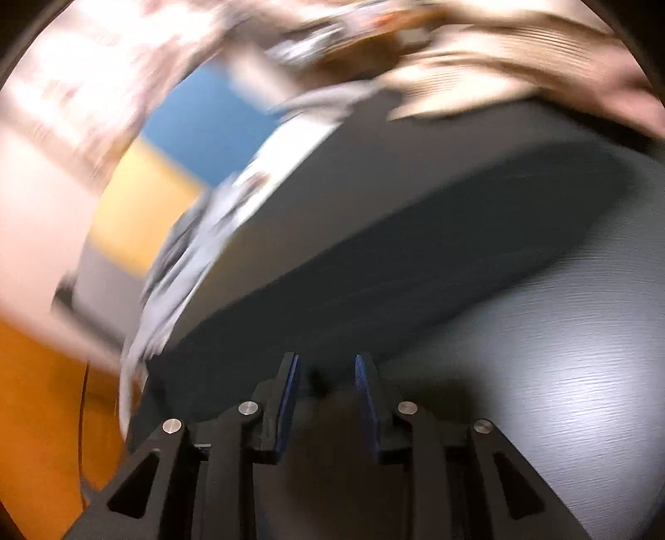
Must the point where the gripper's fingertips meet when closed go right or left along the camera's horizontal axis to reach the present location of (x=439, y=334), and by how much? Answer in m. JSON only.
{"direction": "right", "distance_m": 0.062}

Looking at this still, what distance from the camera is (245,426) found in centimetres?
7.0

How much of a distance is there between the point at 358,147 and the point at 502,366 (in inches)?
10.49

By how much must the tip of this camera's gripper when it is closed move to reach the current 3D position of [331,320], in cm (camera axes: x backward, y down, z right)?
(-5.5, -1.4, 0.3)

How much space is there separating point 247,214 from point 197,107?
48.5 centimetres

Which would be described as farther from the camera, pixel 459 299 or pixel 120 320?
pixel 120 320

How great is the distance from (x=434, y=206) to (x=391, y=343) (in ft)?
0.338

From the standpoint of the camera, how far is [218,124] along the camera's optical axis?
26.09 inches

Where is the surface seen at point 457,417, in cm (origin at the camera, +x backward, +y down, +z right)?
(-10.5, 6.5, 6.6)

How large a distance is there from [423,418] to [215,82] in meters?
0.990

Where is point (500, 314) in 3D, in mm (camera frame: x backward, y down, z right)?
(-112, 13, 92)

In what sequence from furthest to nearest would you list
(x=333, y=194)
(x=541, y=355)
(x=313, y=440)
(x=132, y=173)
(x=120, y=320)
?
(x=120, y=320) > (x=132, y=173) > (x=333, y=194) > (x=313, y=440) > (x=541, y=355)

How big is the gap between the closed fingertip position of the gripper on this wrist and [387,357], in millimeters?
39

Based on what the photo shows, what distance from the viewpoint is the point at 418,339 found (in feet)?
0.451

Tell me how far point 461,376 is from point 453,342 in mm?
20

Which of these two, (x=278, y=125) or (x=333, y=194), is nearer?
(x=333, y=194)

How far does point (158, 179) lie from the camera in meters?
0.672

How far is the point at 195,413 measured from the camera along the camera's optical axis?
9.22 inches

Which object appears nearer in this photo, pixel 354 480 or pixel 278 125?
pixel 354 480

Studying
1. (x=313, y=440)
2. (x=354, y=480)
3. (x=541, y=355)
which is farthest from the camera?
(x=313, y=440)

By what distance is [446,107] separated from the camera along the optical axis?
184 millimetres

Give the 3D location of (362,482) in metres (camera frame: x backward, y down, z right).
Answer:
(-0.114, 0.110, 0.021)

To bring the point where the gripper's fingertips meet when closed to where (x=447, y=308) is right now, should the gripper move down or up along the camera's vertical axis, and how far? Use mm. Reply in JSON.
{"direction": "up", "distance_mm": 25}

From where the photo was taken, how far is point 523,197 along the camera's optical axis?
0.123 meters

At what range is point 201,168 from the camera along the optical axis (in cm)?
70.9

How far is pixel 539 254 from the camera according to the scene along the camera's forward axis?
107 mm

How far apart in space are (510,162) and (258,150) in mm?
798
